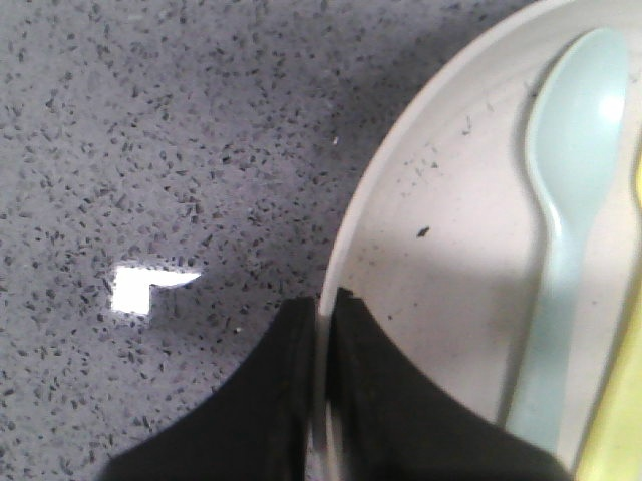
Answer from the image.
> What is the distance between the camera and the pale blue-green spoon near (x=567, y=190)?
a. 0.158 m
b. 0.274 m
a.
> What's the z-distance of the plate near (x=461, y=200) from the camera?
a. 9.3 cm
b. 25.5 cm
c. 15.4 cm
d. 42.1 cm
c.
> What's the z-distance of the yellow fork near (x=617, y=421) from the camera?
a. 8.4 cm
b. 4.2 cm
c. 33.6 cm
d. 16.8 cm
d.
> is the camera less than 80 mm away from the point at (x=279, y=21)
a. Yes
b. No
b.
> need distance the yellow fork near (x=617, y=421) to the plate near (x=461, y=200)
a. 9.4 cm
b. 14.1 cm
a.
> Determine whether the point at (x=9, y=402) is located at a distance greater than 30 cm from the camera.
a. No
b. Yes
a.
